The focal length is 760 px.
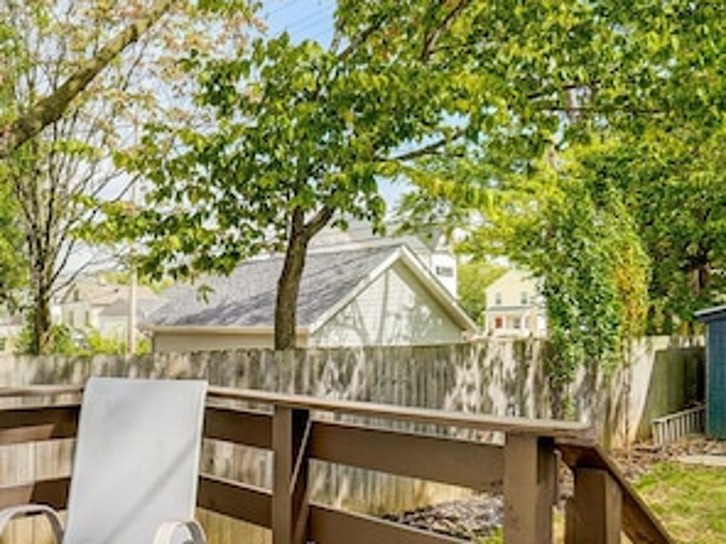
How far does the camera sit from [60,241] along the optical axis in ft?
37.8

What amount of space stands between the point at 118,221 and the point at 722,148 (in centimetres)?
822

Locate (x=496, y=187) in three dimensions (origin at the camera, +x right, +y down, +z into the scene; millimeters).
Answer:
(1479, -982, 9504)

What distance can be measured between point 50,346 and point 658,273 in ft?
33.5

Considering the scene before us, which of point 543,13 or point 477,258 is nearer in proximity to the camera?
point 543,13

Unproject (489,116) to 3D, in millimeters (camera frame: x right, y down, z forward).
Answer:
(883, -1154, 6035)

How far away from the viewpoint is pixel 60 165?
452 inches

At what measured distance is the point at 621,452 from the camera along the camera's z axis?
9905 mm

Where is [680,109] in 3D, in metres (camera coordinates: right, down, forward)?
(2.48, -1.31, 6.86)

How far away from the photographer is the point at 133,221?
234 inches

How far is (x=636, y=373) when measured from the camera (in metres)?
10.6

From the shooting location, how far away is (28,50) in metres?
10.5

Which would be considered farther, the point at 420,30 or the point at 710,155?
the point at 710,155

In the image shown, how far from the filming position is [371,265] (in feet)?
49.8

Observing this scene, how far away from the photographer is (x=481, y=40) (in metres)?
6.80

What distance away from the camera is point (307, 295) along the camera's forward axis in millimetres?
15049

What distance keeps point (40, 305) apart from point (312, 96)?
7443 mm

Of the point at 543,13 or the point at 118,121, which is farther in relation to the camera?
the point at 118,121

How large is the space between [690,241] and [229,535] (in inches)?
416

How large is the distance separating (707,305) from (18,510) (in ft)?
44.0

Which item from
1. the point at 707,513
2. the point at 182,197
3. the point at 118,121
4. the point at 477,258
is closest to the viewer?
the point at 182,197

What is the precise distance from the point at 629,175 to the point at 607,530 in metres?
10.2

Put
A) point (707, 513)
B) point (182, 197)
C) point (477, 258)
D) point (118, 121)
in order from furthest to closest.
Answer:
point (477, 258), point (118, 121), point (707, 513), point (182, 197)
